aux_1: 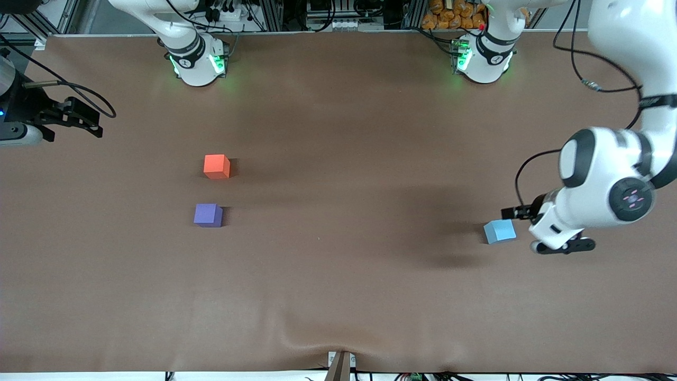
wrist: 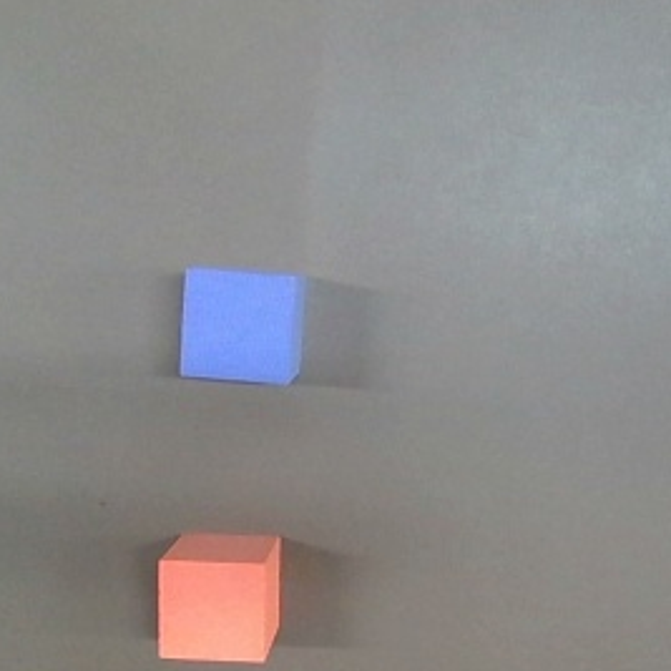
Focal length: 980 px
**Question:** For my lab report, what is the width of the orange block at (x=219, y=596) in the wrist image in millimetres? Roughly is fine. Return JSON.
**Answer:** {"answer_mm": 71}

